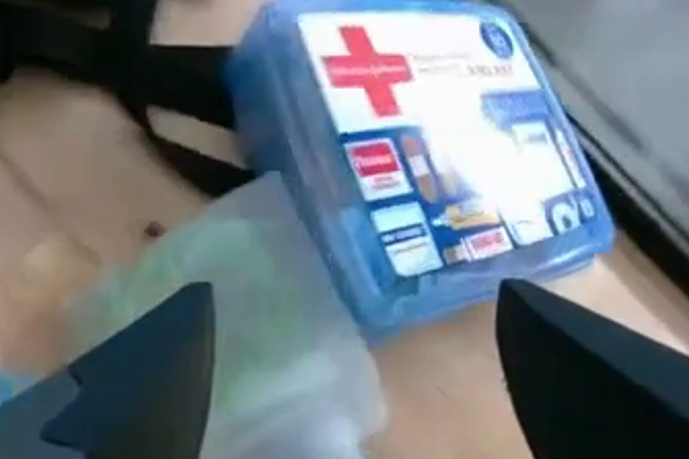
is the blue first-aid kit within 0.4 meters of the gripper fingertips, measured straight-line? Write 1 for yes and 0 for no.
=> 1
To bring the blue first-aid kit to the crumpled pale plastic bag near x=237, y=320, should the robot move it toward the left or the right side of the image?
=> Left.
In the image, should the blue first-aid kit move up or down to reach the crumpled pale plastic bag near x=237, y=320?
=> Down.
